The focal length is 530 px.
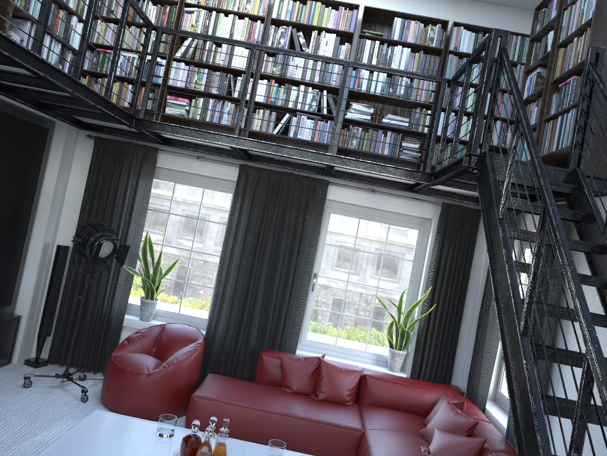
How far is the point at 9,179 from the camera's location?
470 cm

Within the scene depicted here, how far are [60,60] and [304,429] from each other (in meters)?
3.70

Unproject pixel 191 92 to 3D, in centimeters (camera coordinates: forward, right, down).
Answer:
(536, -115, -117)

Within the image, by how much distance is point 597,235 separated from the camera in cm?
288

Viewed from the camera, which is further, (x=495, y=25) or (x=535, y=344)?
(x=495, y=25)

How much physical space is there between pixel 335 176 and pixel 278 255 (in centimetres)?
99

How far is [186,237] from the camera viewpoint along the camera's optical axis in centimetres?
561

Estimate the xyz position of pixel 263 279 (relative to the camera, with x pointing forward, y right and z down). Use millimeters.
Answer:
(5297, -404, 735)

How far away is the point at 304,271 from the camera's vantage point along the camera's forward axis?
529 cm

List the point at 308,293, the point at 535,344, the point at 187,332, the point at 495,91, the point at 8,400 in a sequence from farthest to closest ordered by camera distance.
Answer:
the point at 308,293
the point at 187,332
the point at 8,400
the point at 495,91
the point at 535,344

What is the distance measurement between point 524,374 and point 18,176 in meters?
4.53

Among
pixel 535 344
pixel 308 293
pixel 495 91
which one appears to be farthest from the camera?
pixel 308 293

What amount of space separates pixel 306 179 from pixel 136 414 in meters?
2.65

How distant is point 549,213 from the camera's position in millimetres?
2173

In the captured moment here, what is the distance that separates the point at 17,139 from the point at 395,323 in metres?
3.96

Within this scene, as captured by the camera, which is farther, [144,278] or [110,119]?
[144,278]

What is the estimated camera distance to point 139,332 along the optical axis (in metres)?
5.08

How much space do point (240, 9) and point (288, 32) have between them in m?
0.55

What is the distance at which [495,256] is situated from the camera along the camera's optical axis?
2.77 m

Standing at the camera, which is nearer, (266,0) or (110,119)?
(110,119)

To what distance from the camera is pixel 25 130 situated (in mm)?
4803

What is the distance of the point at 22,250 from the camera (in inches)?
202

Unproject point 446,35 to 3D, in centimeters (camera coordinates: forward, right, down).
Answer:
(520, 141, -169)
